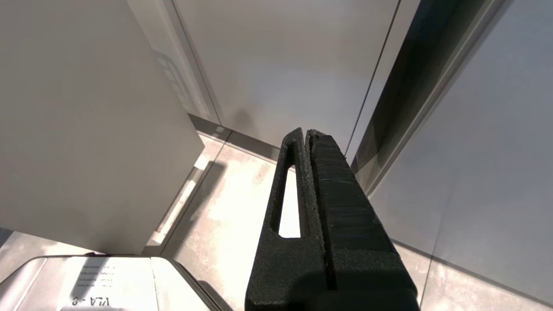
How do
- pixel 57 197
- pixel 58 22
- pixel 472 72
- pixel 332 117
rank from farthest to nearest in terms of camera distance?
pixel 332 117
pixel 57 197
pixel 58 22
pixel 472 72

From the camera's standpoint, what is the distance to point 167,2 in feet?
1.57

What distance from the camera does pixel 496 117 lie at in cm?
29.1

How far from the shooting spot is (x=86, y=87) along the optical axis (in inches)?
15.04

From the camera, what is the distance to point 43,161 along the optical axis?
1.203 feet

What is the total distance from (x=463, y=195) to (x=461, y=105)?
0.627ft

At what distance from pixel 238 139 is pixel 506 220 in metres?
0.63

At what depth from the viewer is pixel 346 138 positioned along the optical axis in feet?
1.99

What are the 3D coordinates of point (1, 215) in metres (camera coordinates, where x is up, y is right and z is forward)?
(-0.066, -0.300, 0.343)

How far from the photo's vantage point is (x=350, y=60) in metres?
0.43

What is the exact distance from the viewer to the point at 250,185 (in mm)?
820

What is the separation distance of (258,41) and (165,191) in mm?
380

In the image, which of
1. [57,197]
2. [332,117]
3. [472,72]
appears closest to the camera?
[472,72]

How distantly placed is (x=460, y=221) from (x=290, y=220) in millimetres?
392

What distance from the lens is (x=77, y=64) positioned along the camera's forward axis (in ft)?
1.18

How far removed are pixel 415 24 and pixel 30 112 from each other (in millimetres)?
439

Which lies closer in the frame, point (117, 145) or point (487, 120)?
point (487, 120)

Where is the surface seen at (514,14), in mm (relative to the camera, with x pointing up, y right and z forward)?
(98, 166, 210)

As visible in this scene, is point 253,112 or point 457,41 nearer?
point 457,41

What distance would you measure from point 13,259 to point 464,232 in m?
1.00

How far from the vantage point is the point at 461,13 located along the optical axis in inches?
10.99

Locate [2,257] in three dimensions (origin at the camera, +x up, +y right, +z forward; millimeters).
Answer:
(-248, -668, 769)
